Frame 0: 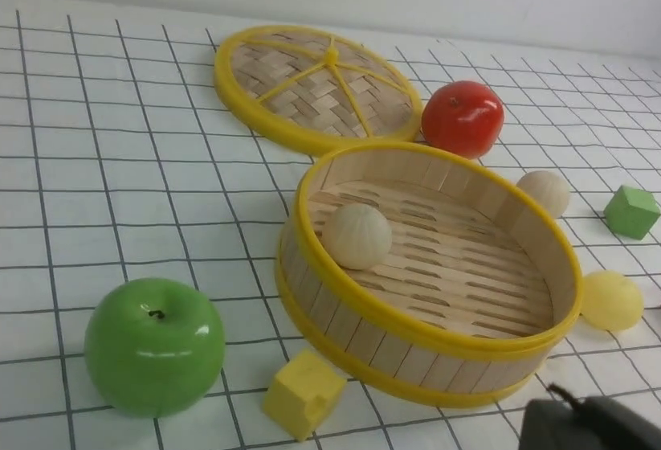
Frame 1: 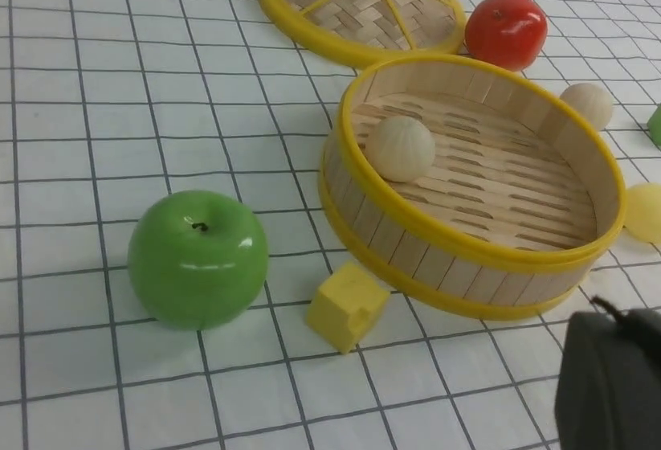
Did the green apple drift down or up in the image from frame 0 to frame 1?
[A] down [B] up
[B]
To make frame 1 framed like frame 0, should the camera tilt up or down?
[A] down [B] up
[B]
